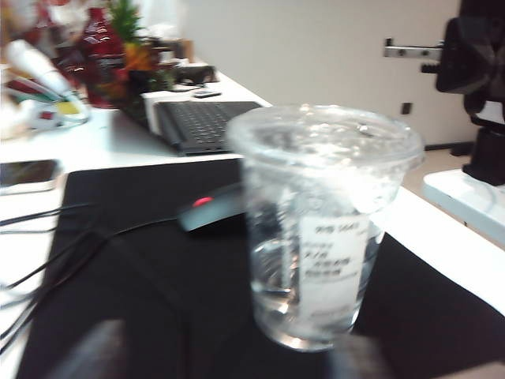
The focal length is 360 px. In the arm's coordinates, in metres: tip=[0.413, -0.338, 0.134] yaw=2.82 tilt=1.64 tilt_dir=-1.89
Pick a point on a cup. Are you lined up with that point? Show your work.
Cup: pixel (325, 167)
Where the gripper would land if it went straight down: below the picture
Gap right in the picture ~ 0.035 m
Gap up in the picture ~ 0.062 m
Picture right, in the arm's axes = (cos(yaw), sin(yaw)) = (cos(2.82), sin(2.82)) = (-0.949, 0.316)
Picture up, in the arm's axes = (-sin(yaw), cos(yaw)) = (-0.316, -0.949)
Move = gap right * picture right + gap up * picture up = 0.035 * (-0.949, 0.316) + 0.062 * (-0.316, -0.949) = (-0.053, -0.048) m
New position = tip + move = (0.413, -0.338) + (-0.053, -0.048) = (0.360, -0.386) m
Length of the move = sqrt((-0.053)**2 + (-0.048)**2) = 0.072 m
Lined up (within 0.02 m)? 0.072 >= 0.02, so no
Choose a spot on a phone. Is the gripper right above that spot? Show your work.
Phone: pixel (32, 175)
Where the gripper would land if it went straight down: below the picture
Gap right in the picture ~ -0.242 m
Gap up in the picture ~ 0.287 m
Picture right, in the arm's axes = (cos(yaw), sin(yaw)) = (cos(2.82), sin(2.82)) = (-0.949, 0.316)
Picture up, in the arm's axes = (-sin(yaw), cos(yaw)) = (-0.316, -0.949)
Move = gap right * picture right + gap up * picture up = -0.242 * (-0.949, 0.316) + 0.287 * (-0.316, -0.949) = (0.139, -0.349) m
New position = tip + move = (0.413, -0.338) + (0.139, -0.349) = (0.552, -0.687) m
Length of the move = sqrt(0.139**2 + (-0.349)**2) = 0.376 m
Lined up (within 0.02 m)? 0.376 >= 0.02, so no
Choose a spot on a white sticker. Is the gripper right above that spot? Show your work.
White sticker: pixel (332, 242)
Where the gripper would land if it went straight down: below the picture
Gap right in the picture ~ 0.042 m
Gap up in the picture ~ 0.070 m
Picture right, in the arm's axes = (cos(yaw), sin(yaw)) = (cos(2.82), sin(2.82)) = (-0.949, 0.316)
Picture up, in the arm's axes = (-sin(yaw), cos(yaw)) = (-0.316, -0.949)
Move = gap right * picture right + gap up * picture up = 0.042 * (-0.949, 0.316) + 0.070 * (-0.316, -0.949) = (-0.062, -0.053) m
New position = tip + move = (0.413, -0.338) + (-0.062, -0.053) = (0.351, -0.391) m
Length of the move = sqrt((-0.062)**2 + (-0.053)**2) = 0.082 m
Lined up (within 0.02 m)? 0.082 >= 0.02, so no
